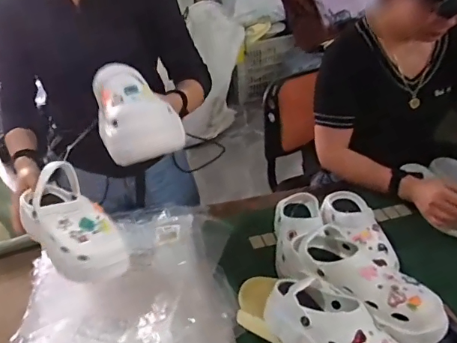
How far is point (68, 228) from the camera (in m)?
0.758
